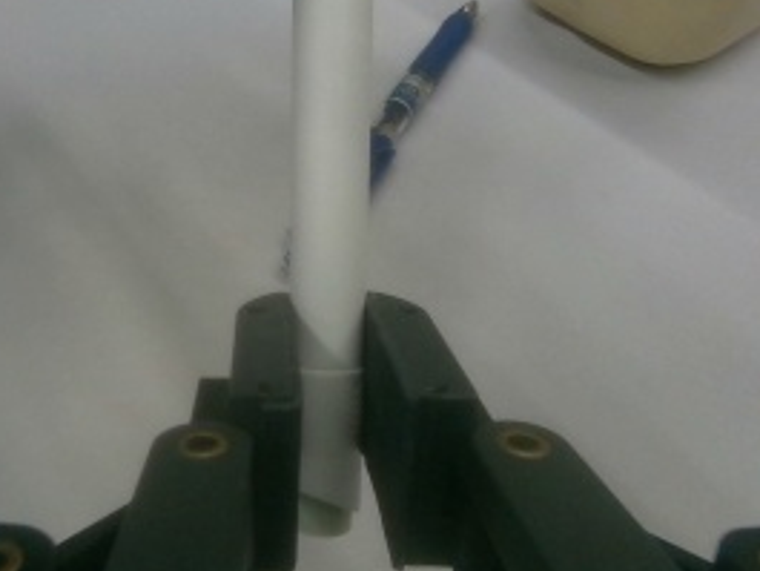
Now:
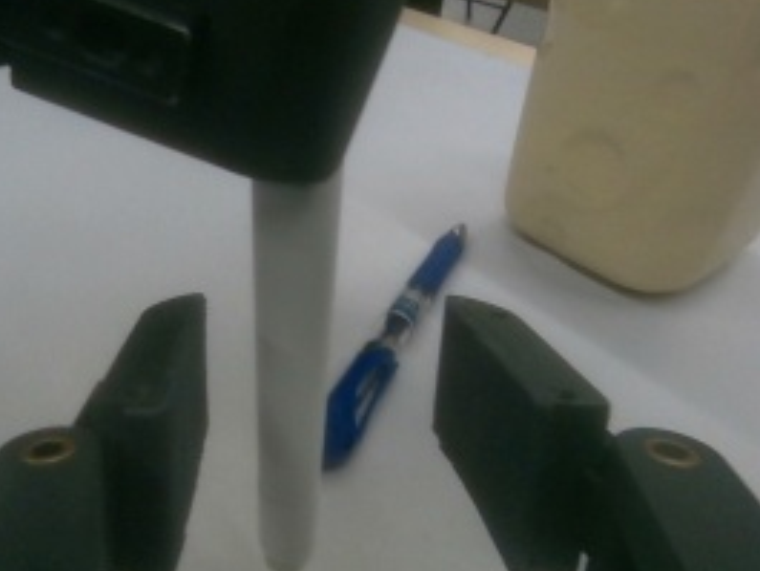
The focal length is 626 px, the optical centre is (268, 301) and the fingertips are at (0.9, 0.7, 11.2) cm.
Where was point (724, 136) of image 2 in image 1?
out of view
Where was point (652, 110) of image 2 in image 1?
out of view
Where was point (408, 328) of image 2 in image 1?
[407, 116]
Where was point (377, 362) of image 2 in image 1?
[373, 150]
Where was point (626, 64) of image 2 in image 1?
out of view
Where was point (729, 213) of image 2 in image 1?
out of view
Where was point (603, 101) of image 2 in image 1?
out of view
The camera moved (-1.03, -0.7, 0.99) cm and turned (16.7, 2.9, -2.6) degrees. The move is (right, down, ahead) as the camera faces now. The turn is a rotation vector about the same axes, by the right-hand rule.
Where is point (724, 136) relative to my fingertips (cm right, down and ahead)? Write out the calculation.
In image 1: out of view, so can't triangulate
Estimated depth ~ 18.8 cm
Right of the camera ~ 13.9 cm
Down from the camera ~ -5.0 cm
Offset = (right, down, depth) - fingertips = (13.9, -5.0, 18.8) - (0.9, 0.7, 11.2) = (13.0, -5.7, 7.6) cm
Between the fingers? no
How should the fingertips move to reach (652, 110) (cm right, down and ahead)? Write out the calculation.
In image 1: out of view, so can't triangulate
Estimated depth ~ 19.7 cm
Right of the camera = (x - centre x) * depth / focal length = (652 - 268) * 19.7 / 626 = 12.1 cm
Down from the camera = (y - centre y) * depth / focal length = (110 - 301) * 19.7 / 626 = -6.0 cm
Offset = (right, down, depth) - fingertips = (12.1, -6.0, 19.7) - (0.9, 0.7, 11.2) = (11.2, -6.7, 8.5) cm
Between the fingers? no
